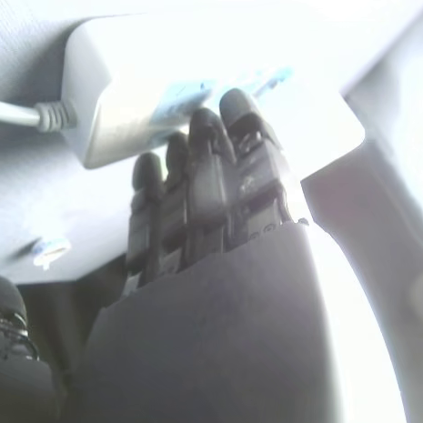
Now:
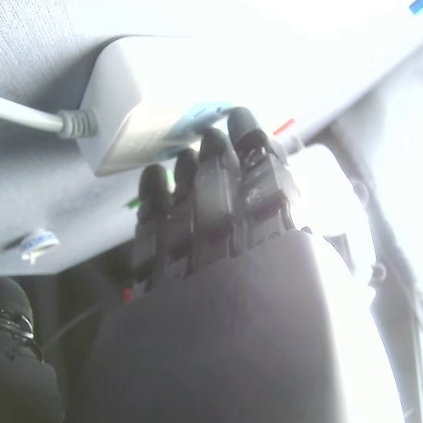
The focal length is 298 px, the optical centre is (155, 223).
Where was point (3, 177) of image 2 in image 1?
out of view
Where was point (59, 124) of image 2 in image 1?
[36, 117]
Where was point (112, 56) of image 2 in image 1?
[79, 41]
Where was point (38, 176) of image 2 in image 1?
[34, 176]
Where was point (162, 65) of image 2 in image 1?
[131, 43]
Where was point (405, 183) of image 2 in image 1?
out of view
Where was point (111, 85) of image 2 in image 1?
[81, 69]
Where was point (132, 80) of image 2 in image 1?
[99, 60]
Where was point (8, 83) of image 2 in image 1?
out of view
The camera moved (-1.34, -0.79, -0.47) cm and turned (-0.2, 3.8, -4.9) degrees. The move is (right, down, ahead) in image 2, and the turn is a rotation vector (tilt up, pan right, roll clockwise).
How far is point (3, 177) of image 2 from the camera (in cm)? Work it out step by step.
In image 1: out of view, so can't triangulate
Depth by eye ≈ 18.3 cm
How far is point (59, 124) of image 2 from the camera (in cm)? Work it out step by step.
In image 1: (36, 117)
Lens distortion: small
Corrected for the turn = (36, 117) rotated by (0.2, -3.8, 4.9) degrees = (22, 102)
Parallax in x = 22 − 59 = -37 px
Pixels from centre = 22 − 155 = -133 px
Depth = (focal length × move right − pixels from centre × move ahead) ÷ parallax = (298 × (-1.34) − (-133) × (-0.47)) ÷ (-37) = (-399.32 − 62.51) ÷ (-37) = -461.83 ÷ (-37) = 12.5 cm
